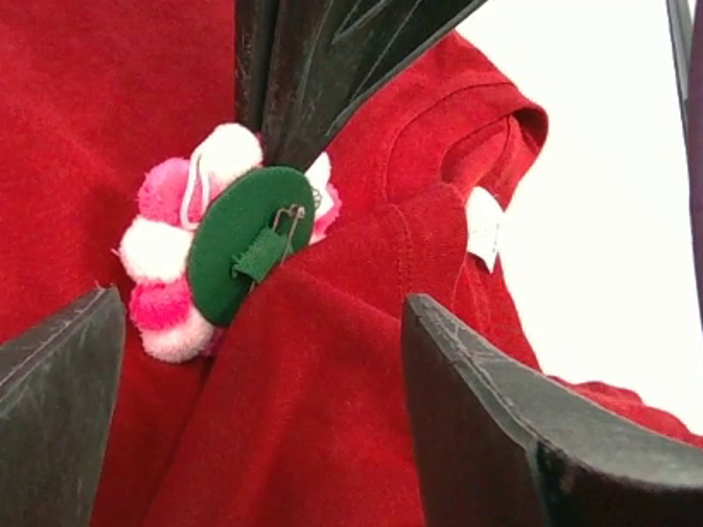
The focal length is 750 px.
Prompt: How far away from the viewer does the spot at (253, 69) sit in inches? Digits only.
Response: 6.7

Prompt: Determine whether the spot at (643, 457) or the spot at (4, 220) is closer to the camera.
Response: spot at (643, 457)

Prompt: please estimate depth for the spot at (227, 397)
[inches] Digits only.
Response: 6.9

Prompt: Distance from the spot at (377, 469) to the spot at (339, 74) in inches? Digits only.
Response: 3.8

Prompt: The spot at (377, 469) or the spot at (28, 459), farther from camera?
Response: spot at (377, 469)

